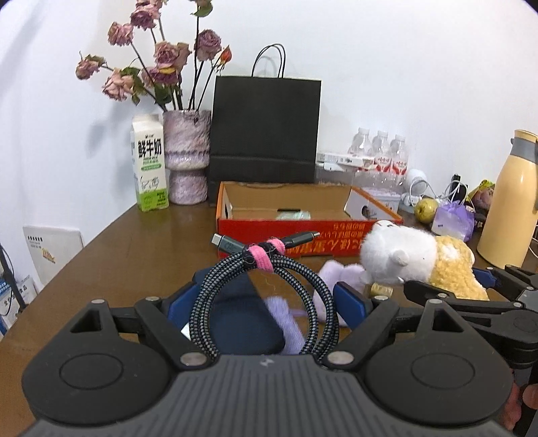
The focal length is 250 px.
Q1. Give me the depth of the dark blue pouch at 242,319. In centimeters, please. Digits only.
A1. 23.6

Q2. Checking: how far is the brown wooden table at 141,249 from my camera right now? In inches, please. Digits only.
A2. 15.9

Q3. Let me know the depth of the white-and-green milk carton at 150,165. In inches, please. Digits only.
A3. 21.0

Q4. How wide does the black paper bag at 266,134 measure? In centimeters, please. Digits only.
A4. 25.3

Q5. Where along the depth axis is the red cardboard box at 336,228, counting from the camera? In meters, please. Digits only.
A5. 0.390

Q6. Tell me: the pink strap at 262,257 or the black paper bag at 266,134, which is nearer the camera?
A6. pink strap

